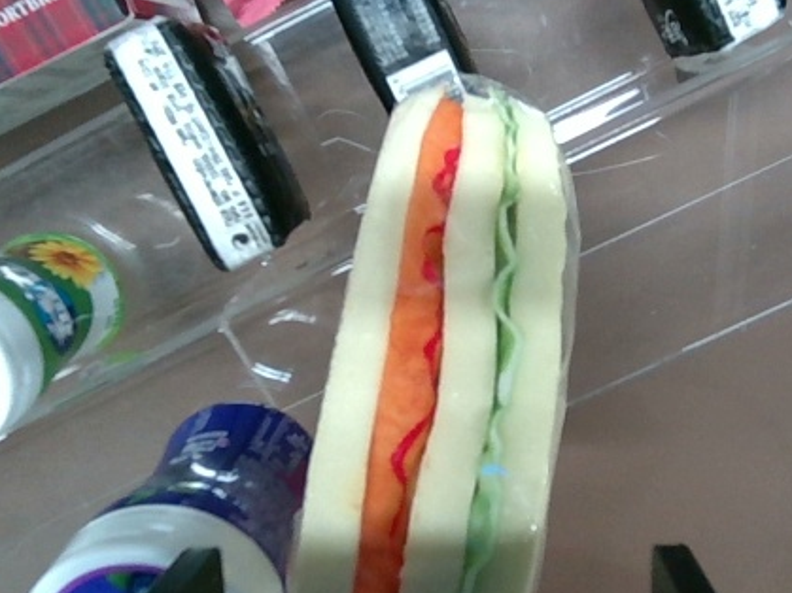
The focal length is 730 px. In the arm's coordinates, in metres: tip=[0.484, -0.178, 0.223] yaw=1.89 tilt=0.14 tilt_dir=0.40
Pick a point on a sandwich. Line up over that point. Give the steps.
Sandwich: at (420, 537)
Where the gripper would land: (444, 553)
Offset right in the image ≈ -0.004 m
Offset up in the image ≈ 0.007 m
Image right, in the arm's axes = (cos(yaw), sin(yaw)) = (cos(1.89), sin(1.89)) = (-0.314, 0.949)
Image up, in the arm's axes = (-sin(yaw), cos(yaw)) = (-0.949, -0.314)
Move = offset right × image right + offset up × image up = -0.004 × (-0.314, 0.949) + 0.007 × (-0.949, -0.314) = (-0.005, -0.006) m
New position = tip + move = (0.484, -0.178) + (-0.005, -0.006) = (0.479, -0.184) m
Length of the move = √((-0.005)² + (-0.006)²) = 0.008 m
Lined up before moving (within 0.02 m)? 0.008 < 0.02, so yes
